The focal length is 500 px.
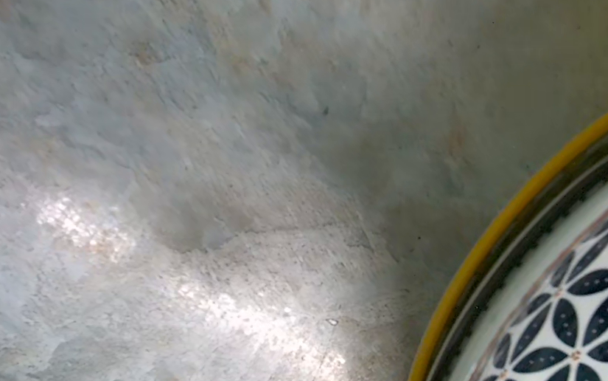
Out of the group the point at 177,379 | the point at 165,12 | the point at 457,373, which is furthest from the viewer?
the point at 177,379

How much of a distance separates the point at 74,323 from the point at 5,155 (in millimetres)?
46

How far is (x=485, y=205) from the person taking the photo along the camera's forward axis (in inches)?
5.93

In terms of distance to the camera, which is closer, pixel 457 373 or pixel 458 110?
pixel 457 373

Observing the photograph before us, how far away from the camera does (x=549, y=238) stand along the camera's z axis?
0.094m

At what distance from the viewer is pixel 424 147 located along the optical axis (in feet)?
0.478

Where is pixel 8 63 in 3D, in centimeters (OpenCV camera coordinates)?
(-7.0, -2.7, 13.5)

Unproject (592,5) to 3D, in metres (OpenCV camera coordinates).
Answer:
(0.081, -0.047, 0.141)

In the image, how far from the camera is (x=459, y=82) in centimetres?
14.3

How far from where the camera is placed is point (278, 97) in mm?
141

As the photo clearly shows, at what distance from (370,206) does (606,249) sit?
6.6 centimetres

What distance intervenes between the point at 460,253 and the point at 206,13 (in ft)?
0.313

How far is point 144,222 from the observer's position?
0.474 ft

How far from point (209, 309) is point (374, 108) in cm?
7.3

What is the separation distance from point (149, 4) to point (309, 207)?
0.061 m

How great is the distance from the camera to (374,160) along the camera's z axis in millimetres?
146

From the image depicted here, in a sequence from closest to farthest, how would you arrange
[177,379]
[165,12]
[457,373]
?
1. [457,373]
2. [165,12]
3. [177,379]

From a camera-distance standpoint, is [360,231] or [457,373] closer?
[457,373]

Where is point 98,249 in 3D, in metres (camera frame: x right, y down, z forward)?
(-0.057, 0.017, 0.145)

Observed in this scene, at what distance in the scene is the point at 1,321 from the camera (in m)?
0.147

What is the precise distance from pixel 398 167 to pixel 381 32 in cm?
3.4

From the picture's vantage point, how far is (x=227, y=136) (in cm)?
14.2

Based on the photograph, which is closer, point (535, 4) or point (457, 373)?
point (457, 373)
